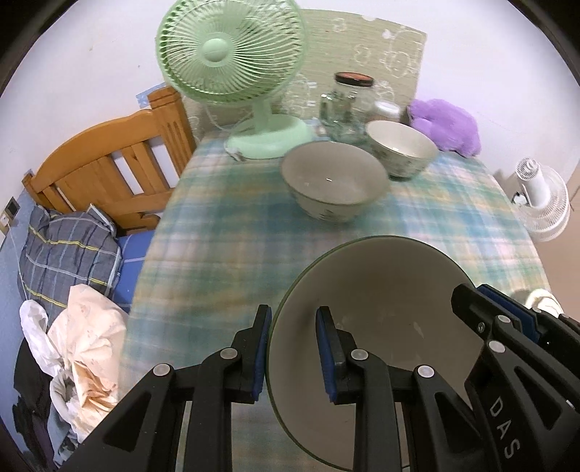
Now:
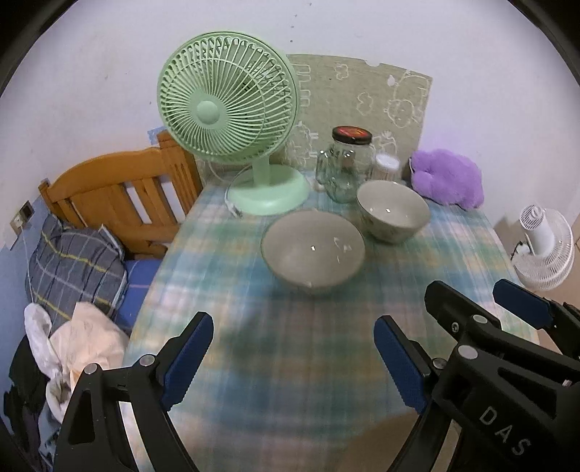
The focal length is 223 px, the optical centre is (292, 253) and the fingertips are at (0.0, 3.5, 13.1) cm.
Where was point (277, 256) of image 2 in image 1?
[299, 181]
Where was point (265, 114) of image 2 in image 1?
[274, 50]
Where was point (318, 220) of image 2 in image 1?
[335, 150]
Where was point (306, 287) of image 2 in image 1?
[337, 205]
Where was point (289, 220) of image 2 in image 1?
[303, 150]
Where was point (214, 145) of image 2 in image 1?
[219, 84]
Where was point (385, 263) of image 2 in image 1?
[399, 195]
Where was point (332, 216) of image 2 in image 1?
[348, 146]
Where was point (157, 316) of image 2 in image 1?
[162, 270]
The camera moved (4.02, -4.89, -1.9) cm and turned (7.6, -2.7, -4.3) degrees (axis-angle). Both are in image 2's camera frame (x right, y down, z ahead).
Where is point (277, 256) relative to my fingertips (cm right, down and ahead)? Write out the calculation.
Same point in image 1: (299, 181)
Lens distortion: small
Without the rotation = (299, 181) rotated by (-7.6, 2.7, 4.3) degrees = (313, 213)
Shift in y = 213 − 256 = -43 px
Pixels from centre = 213 − 253 = -40 px
Depth = (focal length × move down − pixels from centre × move ahead) / shift = (223 × (-4.89) − (-40) × (-1.9)) / (-43) = (-1090.47 − 76) / (-43) = -1166.47 / (-43) = 27.1 cm
Right of the camera = (x − centre x) × depth / focal length = (277 − 292) × 27.1 / 223 = -1.8 cm
Down from the camera = (y − centre y) × depth / focal length = (256 − 253) × 27.1 / 223 = 0.4 cm
From the fingertips = (right, down, depth) − fingertips = (-1.8, 0.4, 27.1) − (0.0, 3.5, 13.1) = (-1.8, -3.1, 14.0) cm
Between the fingers? no
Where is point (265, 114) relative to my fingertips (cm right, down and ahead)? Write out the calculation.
Same point in image 1: (274, 50)
Lens distortion: too large to triangulate
Depth ≈ 23.3 cm
Right of the camera ≈ -3.3 cm
Down from the camera ≈ -16.9 cm
From the fingertips = (right, down, depth) − fingertips = (-3.3, -16.9, 23.3) − (0.0, 3.5, 13.1) = (-3.3, -20.4, 10.2) cm
Between the fingers? no
